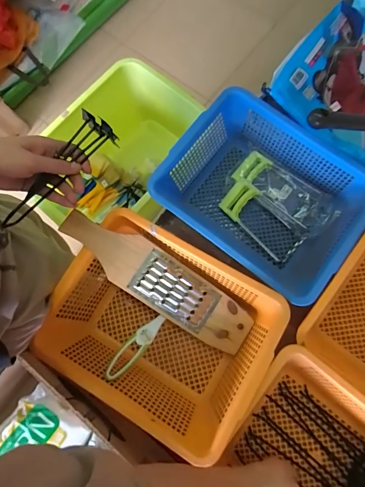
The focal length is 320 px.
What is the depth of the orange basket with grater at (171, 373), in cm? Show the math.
Edges: (60, 281), (257, 391)
Real span ≈ 41.2 cm
Span in pixels = √((257 - 60)² + (391 - 281)²) = 226 px
Distance = focal length × real span / span in pixels = 320 × 41.2 / 226 = 58.3 cm
